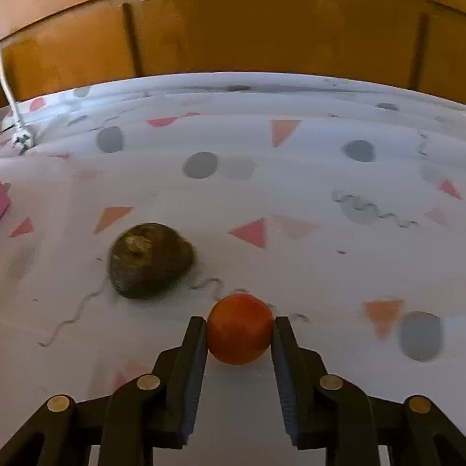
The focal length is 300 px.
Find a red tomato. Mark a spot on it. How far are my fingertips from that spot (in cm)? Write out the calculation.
Where the fingertips would meet: at (240, 326), depth: about 12.9 cm
Red tomato: at (240, 319), depth: about 11.5 cm
Forward = object depth - fingertip depth = 11.5 - 12.9 = -1.4 cm
Right of the fingertips: about 0.0 cm
Down from the fingertips: about -0.7 cm
Total distance = sqrt(forward^2 + right^2 + down^2) = sqrt((-1.4)^2 + 0.0^2 + (-0.7)^2) = 1.6 cm
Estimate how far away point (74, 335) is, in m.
0.141
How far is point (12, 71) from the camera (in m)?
0.338
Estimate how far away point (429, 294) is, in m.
0.151
